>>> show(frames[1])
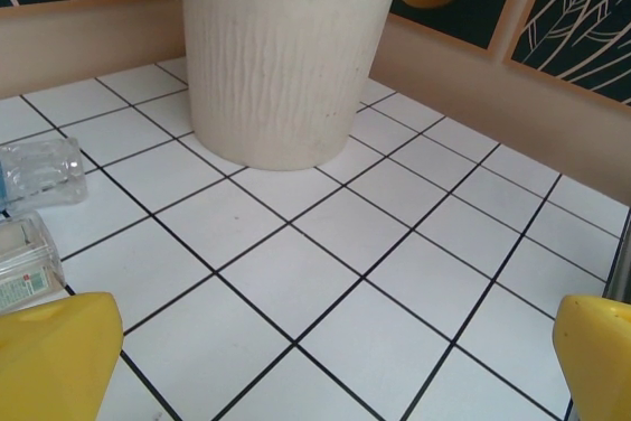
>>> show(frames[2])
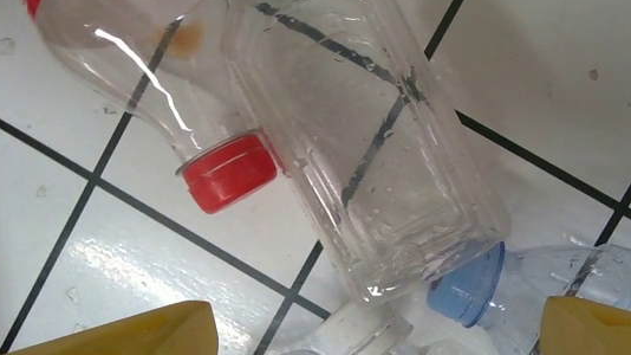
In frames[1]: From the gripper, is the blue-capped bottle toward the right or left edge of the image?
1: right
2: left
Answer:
2
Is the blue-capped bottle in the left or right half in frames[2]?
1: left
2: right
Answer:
2
